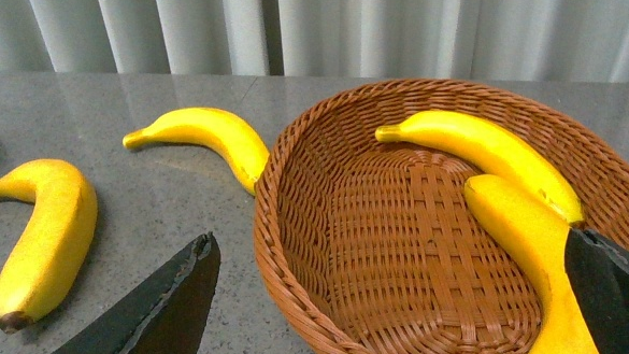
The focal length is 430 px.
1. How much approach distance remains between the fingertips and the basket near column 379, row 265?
13.7 centimetres
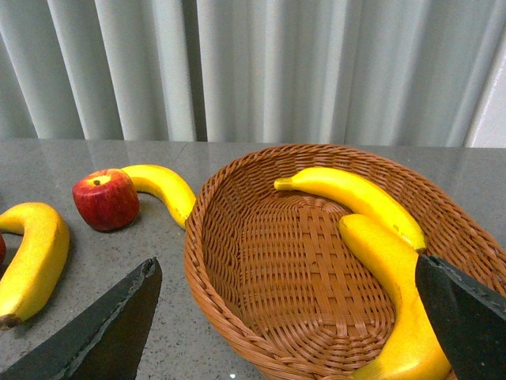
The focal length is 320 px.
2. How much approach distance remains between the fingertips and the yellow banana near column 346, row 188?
25.8 centimetres
